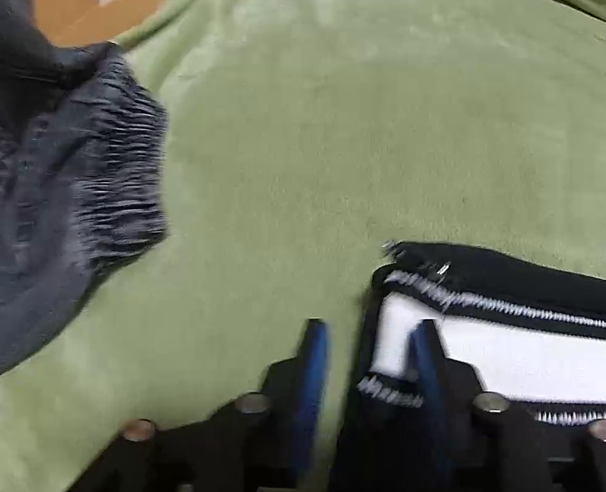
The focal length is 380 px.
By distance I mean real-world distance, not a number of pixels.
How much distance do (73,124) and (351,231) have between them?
195mm

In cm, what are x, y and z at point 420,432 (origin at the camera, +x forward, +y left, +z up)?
(10.6, -3.4, -5.9)

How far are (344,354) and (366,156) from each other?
11.3 centimetres

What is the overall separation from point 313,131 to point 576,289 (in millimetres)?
168

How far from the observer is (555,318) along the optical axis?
12.0cm

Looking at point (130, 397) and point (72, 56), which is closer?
point (130, 397)

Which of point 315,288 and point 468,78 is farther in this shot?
point 468,78

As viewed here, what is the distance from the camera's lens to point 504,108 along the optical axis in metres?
0.228

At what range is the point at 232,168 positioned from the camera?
0.211 meters

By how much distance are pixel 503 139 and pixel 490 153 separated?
20 mm

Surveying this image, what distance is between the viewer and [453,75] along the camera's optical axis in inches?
10.02

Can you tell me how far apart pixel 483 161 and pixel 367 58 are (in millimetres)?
137

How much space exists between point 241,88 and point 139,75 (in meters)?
0.101

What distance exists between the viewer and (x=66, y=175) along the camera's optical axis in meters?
0.206

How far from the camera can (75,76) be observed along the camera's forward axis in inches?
8.44

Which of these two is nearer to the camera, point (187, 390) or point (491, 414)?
point (491, 414)

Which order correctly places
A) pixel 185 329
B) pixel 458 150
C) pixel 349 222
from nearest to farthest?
pixel 185 329 < pixel 349 222 < pixel 458 150

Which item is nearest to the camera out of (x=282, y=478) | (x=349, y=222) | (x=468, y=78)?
(x=282, y=478)

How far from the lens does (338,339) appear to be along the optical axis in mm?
148

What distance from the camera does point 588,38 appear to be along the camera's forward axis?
1.025 feet

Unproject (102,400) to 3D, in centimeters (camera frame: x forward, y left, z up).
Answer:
(13.6, 8.6, -6.4)

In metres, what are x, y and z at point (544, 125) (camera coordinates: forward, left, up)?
(0.215, -0.163, 0.083)

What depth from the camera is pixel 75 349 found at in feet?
0.490
